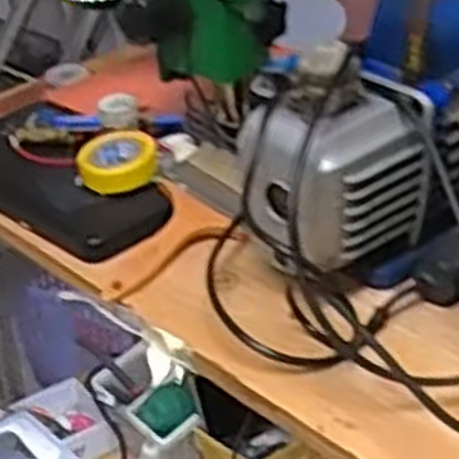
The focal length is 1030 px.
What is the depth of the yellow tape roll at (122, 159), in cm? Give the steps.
Opposite edges: (75, 163), (159, 163)
Actual size ≈ 6.9 cm
Size in pixels = 159 − 75 = 84 px
Depth = focal length × actual size ÷ size in pixels = 1030 × 6.9 ÷ 84 = 84.6 cm
